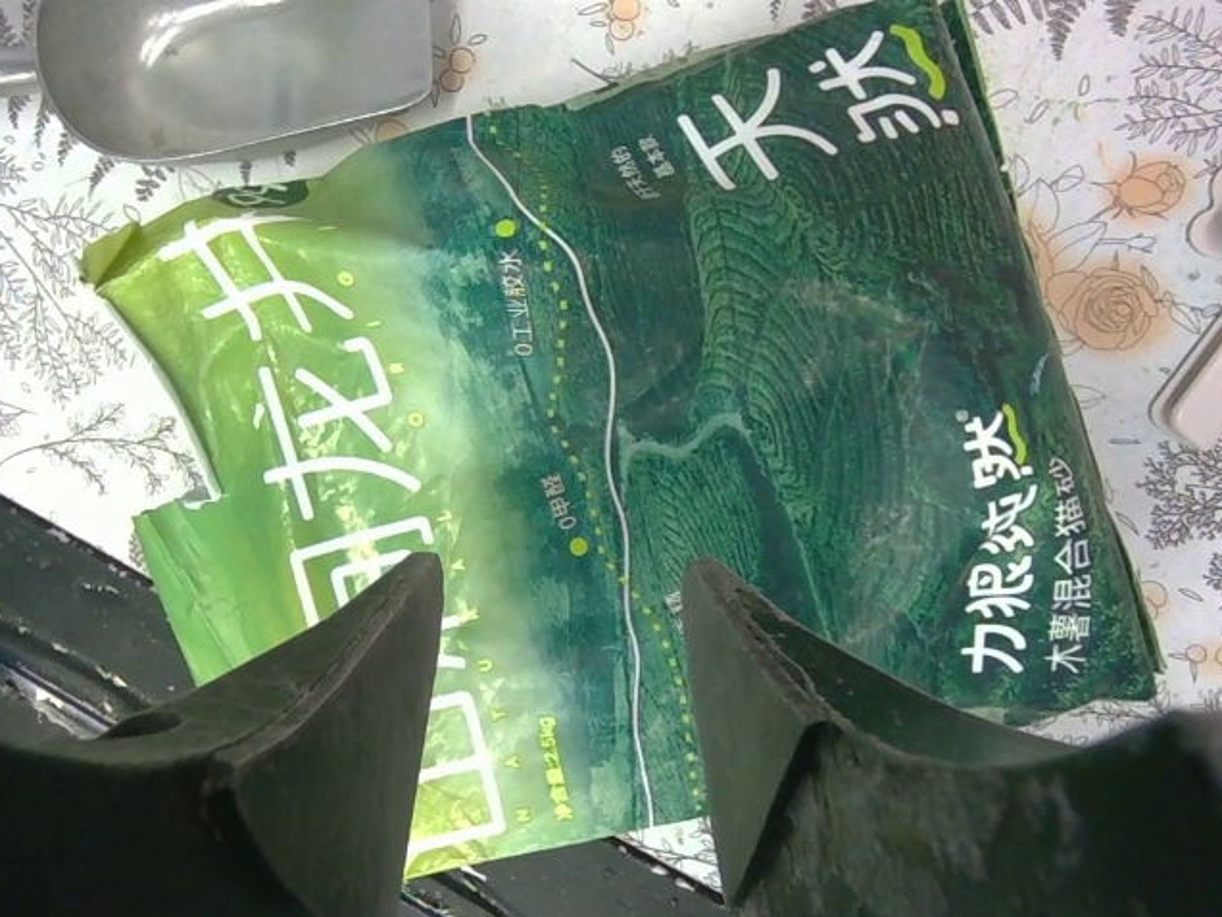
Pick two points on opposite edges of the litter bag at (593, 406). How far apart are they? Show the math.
Actual span ≈ 19.2 cm
Endpoints: (509, 107), (704, 797)
Span in pixels = sqrt((704 - 509)^2 + (797 - 107)^2) = 717 px
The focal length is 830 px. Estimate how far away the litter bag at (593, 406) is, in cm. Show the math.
Depth = focal length * actual span / span in pixels = 830 * 19.2 / 717 = 22.2 cm
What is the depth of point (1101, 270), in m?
0.268
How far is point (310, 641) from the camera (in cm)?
10.0
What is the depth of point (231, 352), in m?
0.221
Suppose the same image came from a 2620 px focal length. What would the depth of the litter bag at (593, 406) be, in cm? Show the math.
Depth = focal length * actual span / span in pixels = 2620 * 19.2 / 717 = 70.2 cm
